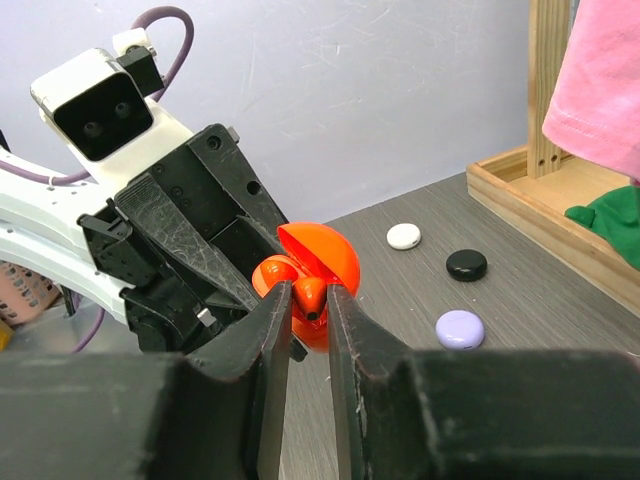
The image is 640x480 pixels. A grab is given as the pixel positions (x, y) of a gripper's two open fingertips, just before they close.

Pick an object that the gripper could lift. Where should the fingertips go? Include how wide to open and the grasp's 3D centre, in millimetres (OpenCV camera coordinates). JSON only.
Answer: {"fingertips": [[438, 270], [496, 267]], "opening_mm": 69, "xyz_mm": [193, 31, 497]}

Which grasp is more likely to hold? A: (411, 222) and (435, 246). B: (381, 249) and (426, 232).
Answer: B

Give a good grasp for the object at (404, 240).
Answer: [[381, 244], [427, 235]]

